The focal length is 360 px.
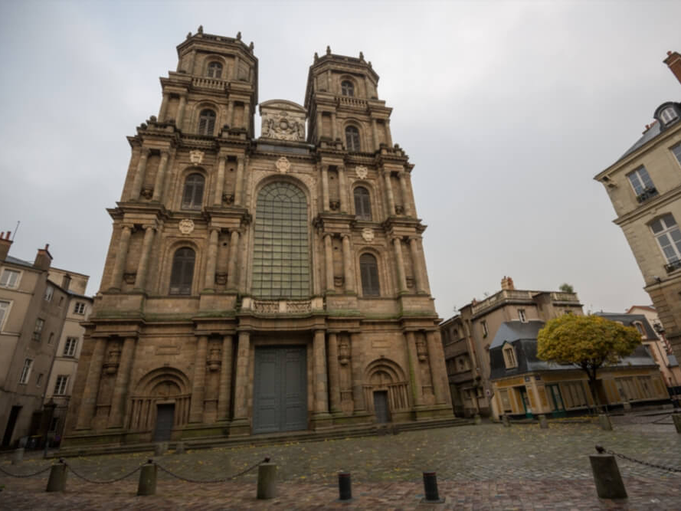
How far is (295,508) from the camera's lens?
6595 mm

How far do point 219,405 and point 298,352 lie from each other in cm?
541

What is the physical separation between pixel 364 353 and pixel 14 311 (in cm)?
2582

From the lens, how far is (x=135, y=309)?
20912 millimetres

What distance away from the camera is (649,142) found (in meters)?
19.1

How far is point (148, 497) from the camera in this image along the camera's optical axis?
8.08 m

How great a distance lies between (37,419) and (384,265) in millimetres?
30692

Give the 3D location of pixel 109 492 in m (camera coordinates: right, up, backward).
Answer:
(-5.65, -5.79, -8.92)

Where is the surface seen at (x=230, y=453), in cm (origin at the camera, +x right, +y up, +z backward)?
(-462, -840, -1526)

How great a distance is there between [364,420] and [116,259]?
17770 mm

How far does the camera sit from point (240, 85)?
3007cm

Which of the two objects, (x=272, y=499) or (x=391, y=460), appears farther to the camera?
(x=391, y=460)

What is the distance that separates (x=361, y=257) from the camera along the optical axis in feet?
87.1

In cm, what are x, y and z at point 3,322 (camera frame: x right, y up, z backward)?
(-2401, -481, -2622)

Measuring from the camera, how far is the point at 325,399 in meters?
20.5

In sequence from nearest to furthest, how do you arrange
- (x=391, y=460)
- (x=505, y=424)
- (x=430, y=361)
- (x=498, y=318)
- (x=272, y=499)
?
(x=272, y=499) < (x=391, y=460) < (x=505, y=424) < (x=430, y=361) < (x=498, y=318)

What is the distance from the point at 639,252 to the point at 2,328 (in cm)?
4150

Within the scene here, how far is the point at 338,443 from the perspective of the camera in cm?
1648

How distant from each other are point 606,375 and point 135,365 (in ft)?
111

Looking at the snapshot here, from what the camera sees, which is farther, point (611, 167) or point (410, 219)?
point (410, 219)

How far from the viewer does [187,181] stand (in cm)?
2660

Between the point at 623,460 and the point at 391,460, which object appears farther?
the point at 391,460

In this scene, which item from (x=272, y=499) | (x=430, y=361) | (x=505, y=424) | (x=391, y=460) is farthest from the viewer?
(x=430, y=361)
